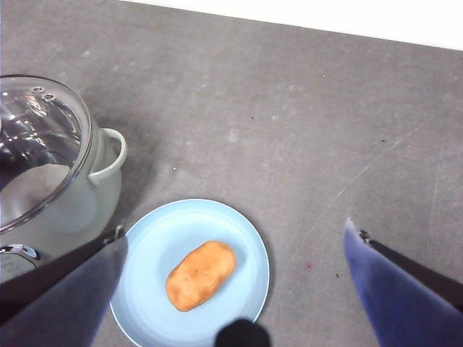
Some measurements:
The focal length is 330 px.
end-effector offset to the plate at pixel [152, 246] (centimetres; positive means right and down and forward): (-11.5, 18.2, 26.2)
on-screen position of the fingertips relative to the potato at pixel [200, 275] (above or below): above
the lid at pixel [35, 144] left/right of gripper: left
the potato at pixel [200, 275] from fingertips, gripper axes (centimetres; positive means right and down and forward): (-4.1, 17.3, 19.1)
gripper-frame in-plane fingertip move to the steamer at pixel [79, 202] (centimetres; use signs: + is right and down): (-18.1, 9.7)
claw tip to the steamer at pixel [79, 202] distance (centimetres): 30.5
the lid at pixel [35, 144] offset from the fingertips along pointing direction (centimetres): 33.5
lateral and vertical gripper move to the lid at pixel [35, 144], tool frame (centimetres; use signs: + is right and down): (-28.6, 5.9)
